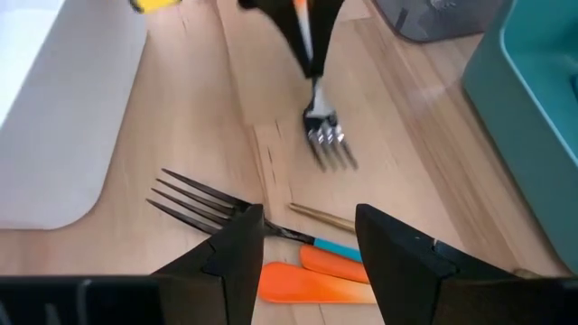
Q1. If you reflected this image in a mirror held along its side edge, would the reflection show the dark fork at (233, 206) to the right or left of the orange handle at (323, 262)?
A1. right

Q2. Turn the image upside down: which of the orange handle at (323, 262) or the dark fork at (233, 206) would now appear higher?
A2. the orange handle

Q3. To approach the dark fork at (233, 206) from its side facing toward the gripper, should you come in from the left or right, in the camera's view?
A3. right

